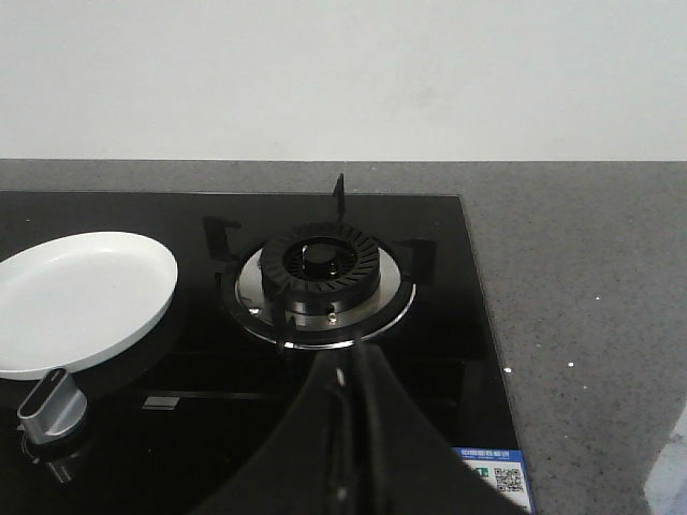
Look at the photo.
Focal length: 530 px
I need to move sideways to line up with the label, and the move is 96 millimeters to the right.
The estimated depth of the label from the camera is 336 millimeters.
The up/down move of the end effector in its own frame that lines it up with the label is 178 millimeters down.
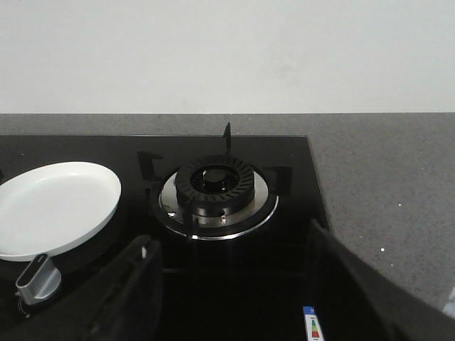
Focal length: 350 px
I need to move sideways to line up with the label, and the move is 77 millimeters to the right.
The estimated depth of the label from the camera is 332 millimeters.
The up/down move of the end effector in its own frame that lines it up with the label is 188 millimeters down.
